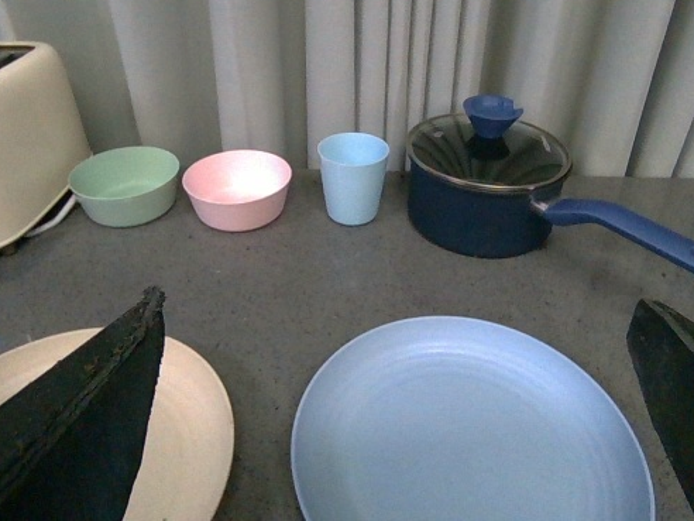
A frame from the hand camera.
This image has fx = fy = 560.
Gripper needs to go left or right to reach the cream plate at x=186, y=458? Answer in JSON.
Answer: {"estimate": "left"}
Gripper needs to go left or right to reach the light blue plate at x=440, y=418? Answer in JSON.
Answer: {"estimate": "right"}
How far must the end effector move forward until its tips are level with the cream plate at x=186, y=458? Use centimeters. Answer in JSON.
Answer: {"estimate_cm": 14.8}
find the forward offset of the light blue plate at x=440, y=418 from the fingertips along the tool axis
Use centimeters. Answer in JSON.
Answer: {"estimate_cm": 18.7}
